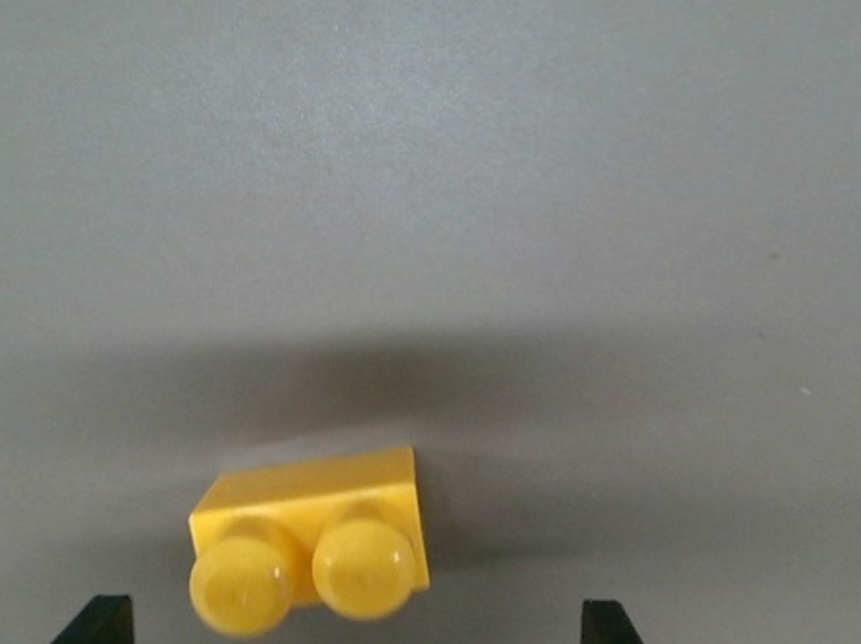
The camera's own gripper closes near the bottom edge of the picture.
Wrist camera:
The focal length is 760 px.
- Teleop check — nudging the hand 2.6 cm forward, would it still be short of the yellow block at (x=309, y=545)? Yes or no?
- Yes.
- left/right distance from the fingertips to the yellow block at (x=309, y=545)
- Left by 1.7 cm.
